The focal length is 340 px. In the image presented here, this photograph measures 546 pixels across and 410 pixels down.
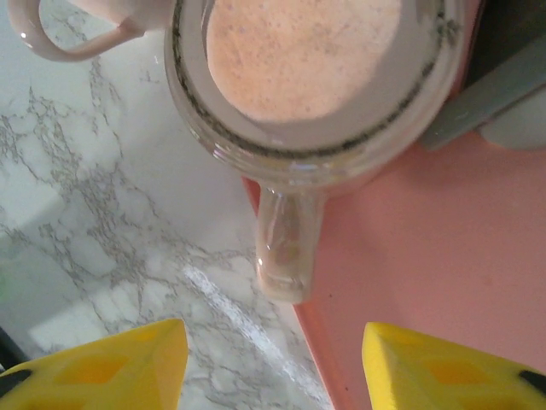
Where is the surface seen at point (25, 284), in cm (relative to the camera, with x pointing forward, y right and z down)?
(24.8, -18.5, 5.7)

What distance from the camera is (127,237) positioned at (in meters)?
0.23

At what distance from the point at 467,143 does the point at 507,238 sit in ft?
0.18

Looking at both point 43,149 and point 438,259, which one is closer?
point 438,259

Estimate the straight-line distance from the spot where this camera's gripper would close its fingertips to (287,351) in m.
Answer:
0.13

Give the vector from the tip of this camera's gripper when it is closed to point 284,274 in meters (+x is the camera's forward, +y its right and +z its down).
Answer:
(0.019, 0.003, -0.014)

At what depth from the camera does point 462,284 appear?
0.19m

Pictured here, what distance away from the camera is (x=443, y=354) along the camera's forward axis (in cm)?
7.1

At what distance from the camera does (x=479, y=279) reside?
7.26 inches

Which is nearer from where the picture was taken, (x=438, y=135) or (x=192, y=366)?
(x=438, y=135)

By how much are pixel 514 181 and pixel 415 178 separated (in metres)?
0.05

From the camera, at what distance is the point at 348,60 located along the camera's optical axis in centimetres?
8.7

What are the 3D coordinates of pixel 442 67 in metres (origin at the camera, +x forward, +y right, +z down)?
(0.083, 0.042, -0.035)

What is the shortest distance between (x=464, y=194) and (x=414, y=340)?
13.7 cm

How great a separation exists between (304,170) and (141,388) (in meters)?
0.06

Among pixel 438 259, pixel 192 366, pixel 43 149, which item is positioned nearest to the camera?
pixel 438 259

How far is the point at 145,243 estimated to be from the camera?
0.23 metres

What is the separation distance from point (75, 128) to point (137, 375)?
0.751 ft

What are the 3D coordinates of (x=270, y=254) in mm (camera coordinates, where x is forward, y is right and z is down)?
(109, -1, 15)

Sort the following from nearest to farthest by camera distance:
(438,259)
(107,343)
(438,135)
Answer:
(107,343), (438,135), (438,259)

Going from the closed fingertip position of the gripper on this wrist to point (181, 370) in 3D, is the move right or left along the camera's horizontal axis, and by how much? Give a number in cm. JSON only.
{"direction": "left", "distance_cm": 2.5}

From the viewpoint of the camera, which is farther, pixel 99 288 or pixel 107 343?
pixel 99 288

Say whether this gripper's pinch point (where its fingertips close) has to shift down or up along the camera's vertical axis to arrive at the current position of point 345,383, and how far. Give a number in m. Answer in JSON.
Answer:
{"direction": "down", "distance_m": 0.068}

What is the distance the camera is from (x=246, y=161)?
0.302 feet

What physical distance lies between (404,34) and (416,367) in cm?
7.7

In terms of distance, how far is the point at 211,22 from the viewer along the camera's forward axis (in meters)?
0.09

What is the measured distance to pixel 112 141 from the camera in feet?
0.77
